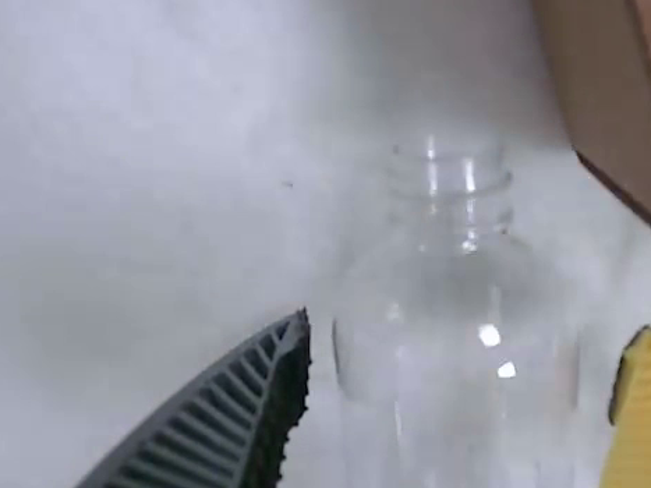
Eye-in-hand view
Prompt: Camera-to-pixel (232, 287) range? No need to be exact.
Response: 0.14 m

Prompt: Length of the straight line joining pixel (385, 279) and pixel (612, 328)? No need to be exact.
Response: 0.05 m

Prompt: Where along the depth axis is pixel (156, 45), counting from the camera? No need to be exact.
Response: 0.12 m

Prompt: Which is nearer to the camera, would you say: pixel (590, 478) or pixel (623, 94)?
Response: pixel (623, 94)

